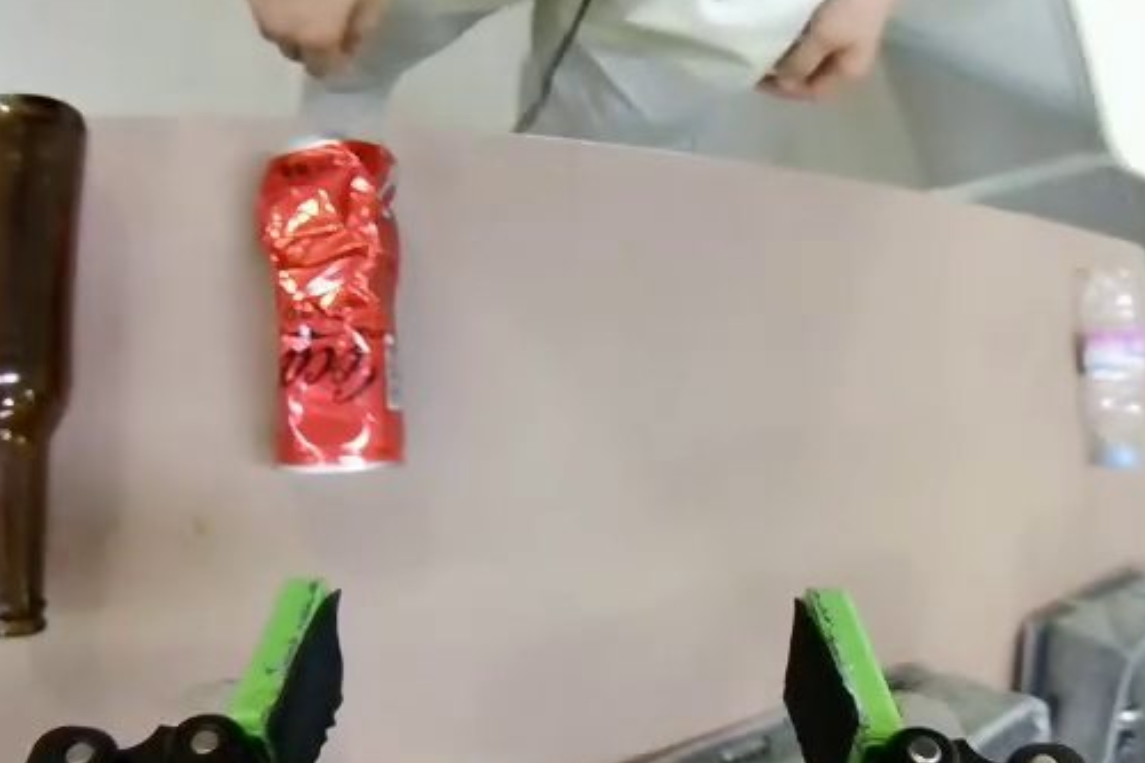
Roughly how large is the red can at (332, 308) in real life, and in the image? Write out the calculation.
Real span ≈ 12.7 cm
Edge pixels: (323, 140), (341, 469)
Apparent span = sqrt((341 - 323)^2 + (469 - 140)^2) = 329 px
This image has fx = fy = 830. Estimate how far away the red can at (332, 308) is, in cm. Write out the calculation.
Distance from the camera = focal length * real span / apparent span = 830 * 12.7 / 329 = 32.0 cm
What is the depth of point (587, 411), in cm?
39.5
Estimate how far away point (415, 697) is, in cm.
35.4
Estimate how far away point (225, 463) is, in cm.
32.8
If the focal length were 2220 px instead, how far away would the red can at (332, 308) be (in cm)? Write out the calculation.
Distance from the camera = focal length * real span / apparent span = 2220 * 12.7 / 329 = 85.7 cm
